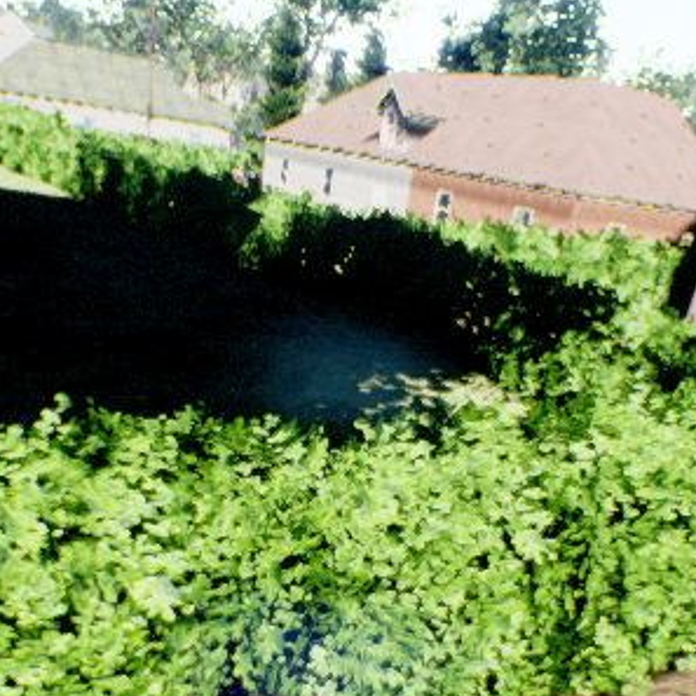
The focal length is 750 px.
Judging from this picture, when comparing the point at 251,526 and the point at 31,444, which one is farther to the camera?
the point at 31,444

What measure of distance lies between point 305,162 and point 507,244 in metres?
24.7

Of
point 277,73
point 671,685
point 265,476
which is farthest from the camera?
point 277,73

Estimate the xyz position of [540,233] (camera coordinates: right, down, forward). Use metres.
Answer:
(5.92, -3.28, 24.43)

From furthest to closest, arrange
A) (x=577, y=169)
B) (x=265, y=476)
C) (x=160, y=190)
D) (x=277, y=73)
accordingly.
1. (x=277, y=73)
2. (x=577, y=169)
3. (x=160, y=190)
4. (x=265, y=476)

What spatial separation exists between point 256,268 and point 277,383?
1168 cm

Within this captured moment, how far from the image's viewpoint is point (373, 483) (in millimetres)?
4169

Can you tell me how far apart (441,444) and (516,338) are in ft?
30.4

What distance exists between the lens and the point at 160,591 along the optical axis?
3.50 metres

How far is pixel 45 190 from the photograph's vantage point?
1406 inches

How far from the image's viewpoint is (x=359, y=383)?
1405cm

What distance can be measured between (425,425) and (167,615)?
8.97ft

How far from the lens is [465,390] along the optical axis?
14.4m

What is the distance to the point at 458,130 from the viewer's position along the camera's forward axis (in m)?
38.3

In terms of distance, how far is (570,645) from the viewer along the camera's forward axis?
5850 mm

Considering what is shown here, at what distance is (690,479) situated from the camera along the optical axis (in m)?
5.86

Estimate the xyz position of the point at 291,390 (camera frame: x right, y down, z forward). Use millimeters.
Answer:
(-968, 806, 13024)

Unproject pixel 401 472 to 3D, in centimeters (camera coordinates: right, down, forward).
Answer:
(34, 81, 469)

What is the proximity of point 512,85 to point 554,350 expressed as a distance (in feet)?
93.3

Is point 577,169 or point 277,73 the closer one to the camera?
point 577,169

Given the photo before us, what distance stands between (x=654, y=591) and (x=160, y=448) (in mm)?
3904

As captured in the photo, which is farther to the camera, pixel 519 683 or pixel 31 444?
pixel 519 683

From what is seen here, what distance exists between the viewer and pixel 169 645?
151 inches
